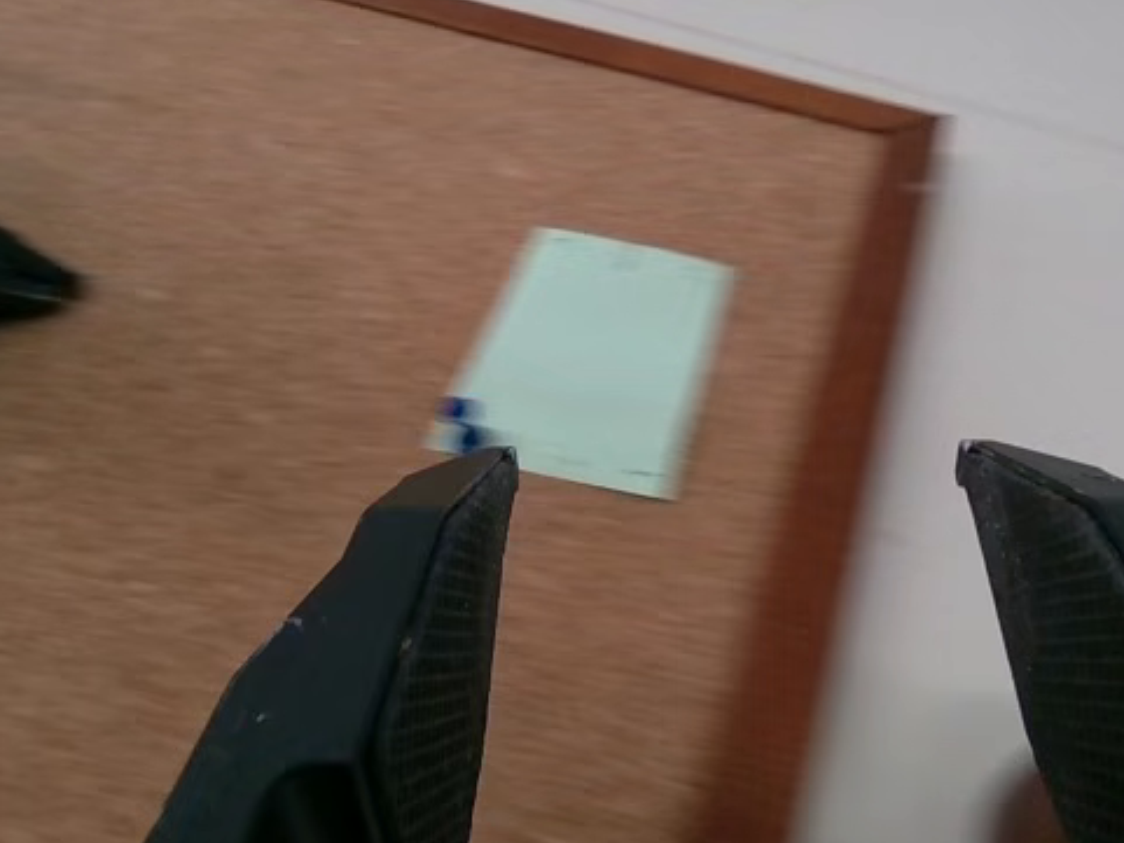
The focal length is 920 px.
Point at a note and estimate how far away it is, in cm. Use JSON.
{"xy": [599, 360], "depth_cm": 21.1}
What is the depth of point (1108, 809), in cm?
7.3
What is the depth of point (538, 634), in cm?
16.6
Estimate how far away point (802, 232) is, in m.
0.247
